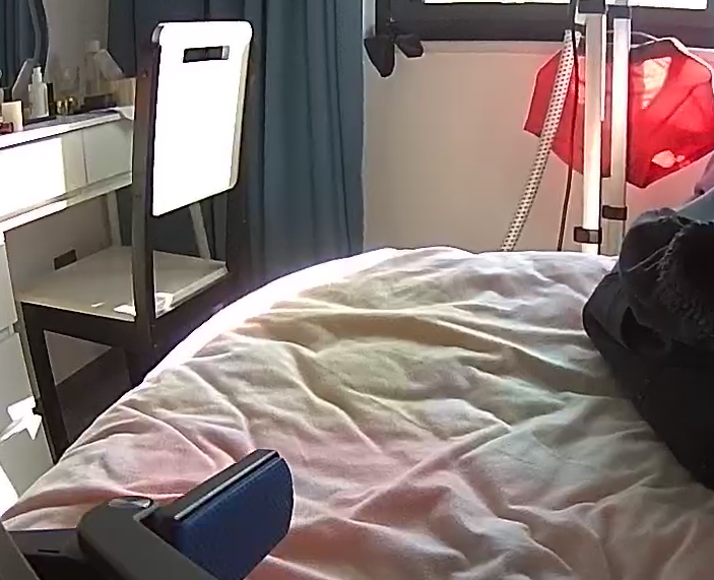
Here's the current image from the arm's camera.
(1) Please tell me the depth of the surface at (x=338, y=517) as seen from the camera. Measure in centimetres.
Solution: 39.7
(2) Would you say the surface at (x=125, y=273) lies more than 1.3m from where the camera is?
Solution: yes
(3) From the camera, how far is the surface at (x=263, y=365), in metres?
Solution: 0.601
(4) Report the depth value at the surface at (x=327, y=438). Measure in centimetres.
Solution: 50.6
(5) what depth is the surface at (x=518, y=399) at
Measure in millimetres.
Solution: 539
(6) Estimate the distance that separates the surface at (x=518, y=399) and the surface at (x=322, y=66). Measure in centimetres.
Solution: 148.2
